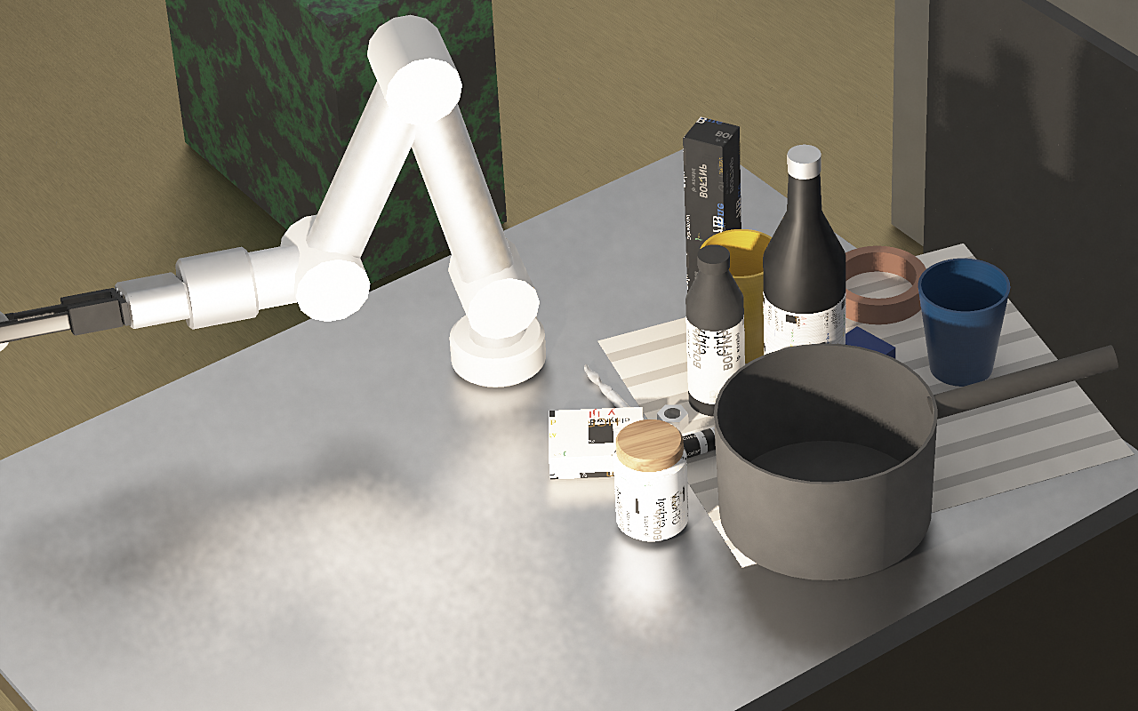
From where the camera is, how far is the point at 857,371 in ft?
10.283

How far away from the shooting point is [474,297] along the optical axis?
10.544 ft

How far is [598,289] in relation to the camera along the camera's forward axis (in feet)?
11.154

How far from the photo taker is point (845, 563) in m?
3.031

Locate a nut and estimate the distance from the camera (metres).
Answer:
(674, 416), 3.230 metres

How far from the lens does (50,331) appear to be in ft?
10.208

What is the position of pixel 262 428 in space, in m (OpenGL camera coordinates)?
(-0.292, -0.070, -3.250)

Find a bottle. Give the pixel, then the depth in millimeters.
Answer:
(713, 328), 3167 millimeters

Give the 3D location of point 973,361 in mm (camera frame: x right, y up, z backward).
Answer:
(383, -5, -3228)

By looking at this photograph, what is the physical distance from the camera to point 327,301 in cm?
317.6

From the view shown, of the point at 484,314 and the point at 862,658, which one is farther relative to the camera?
the point at 484,314

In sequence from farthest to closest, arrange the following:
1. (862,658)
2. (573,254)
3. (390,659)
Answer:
1. (573,254)
2. (390,659)
3. (862,658)

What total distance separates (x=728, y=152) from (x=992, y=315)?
29.9 cm

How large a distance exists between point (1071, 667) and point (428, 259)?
2593mm

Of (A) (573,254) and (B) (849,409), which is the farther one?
(A) (573,254)

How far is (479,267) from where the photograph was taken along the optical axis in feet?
10.535

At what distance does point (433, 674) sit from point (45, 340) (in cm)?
206.7

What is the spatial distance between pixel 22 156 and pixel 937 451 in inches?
96.73

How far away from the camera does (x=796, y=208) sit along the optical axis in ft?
10.049
